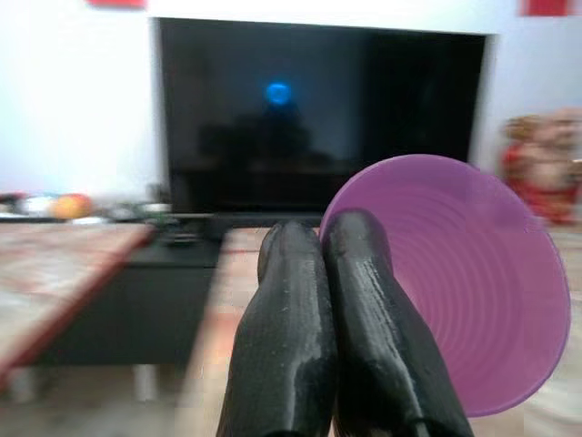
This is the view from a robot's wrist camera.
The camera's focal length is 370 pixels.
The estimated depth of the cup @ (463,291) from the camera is 137 mm.
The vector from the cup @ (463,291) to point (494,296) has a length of 12 mm.
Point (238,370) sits 60 mm from the camera.
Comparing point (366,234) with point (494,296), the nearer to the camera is point (366,234).
